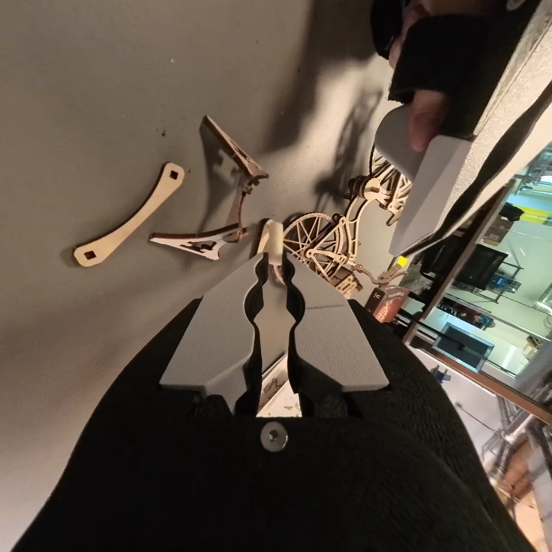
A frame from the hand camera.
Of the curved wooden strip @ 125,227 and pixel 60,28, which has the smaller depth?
Pixel 60,28.
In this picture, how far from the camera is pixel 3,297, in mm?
84 millimetres.
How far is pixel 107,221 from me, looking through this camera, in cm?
9.5 centimetres.
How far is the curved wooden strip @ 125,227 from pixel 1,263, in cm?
3.9 centimetres.
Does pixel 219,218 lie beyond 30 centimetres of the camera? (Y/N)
N.
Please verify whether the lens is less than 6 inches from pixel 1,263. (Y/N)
Y.
